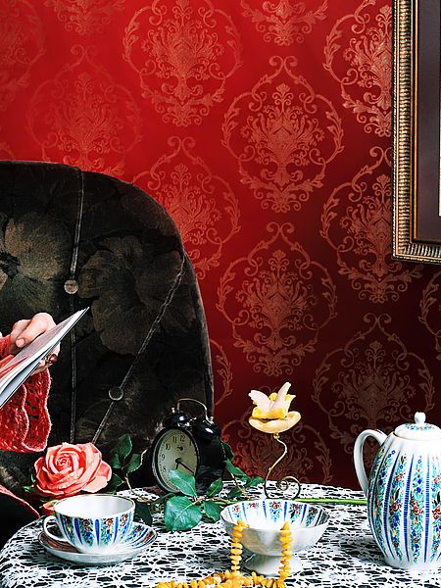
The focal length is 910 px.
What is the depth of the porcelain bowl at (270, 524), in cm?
143.6
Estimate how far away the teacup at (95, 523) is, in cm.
137.6
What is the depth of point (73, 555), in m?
1.40
